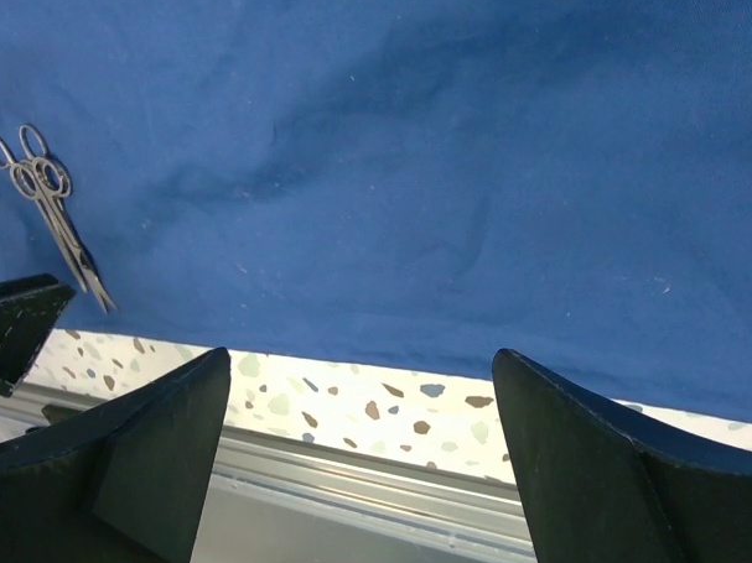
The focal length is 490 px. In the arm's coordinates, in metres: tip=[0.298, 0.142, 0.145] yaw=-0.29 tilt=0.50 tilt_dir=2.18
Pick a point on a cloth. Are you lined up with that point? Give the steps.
Cloth: pixel (418, 181)
Going straight down, the gripper lands at: (460, 210)
Offset right in the picture ~ -0.023 m
Offset up in the picture ~ 0.013 m
Picture right, in the arm's axes = (cos(yaw), sin(yaw)) = (cos(-0.29), sin(-0.29)) = (0.958, -0.286)
Picture up, in the arm's axes = (-sin(yaw), cos(yaw)) = (0.286, 0.958)
Move = offset right * picture right + offset up * picture up = -0.023 * (0.958, -0.286) + 0.013 * (0.286, 0.958) = (-0.018, 0.019) m
Goal = tip + move = (0.298, 0.142) + (-0.018, 0.019) = (0.280, 0.161) m
Distance to move = sqrt((-0.018)**2 + 0.019**2) = 0.026 m
Lined up (within 0.02 m)? 0.026 >= 0.02, so no
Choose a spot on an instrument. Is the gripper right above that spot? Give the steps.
Instrument: pixel (40, 178)
Going straight down, the gripper lands at: (460, 210)
Offset right in the picture ~ -0.314 m
Offset up in the picture ~ -0.025 m (as if seen from straight overhead; perspective puts the point's pixel above the landing spot)
Picture right, in the arm's axes = (cos(yaw), sin(yaw)) = (cos(-0.29), sin(-0.29)) = (0.958, -0.286)
Picture up, in the arm's axes = (-sin(yaw), cos(yaw)) = (0.286, 0.958)
Move = offset right * picture right + offset up * picture up = -0.314 * (0.958, -0.286) + (-0.025) * (0.286, 0.958) = (-0.308, 0.066) m
Goal = tip + move = (0.298, 0.142) + (-0.308, 0.066) = (-0.010, 0.208) m
Distance to move = sqrt((-0.308)**2 + 0.066**2) = 0.315 m
Lined up (within 0.02 m)? 0.315 >= 0.02, so no
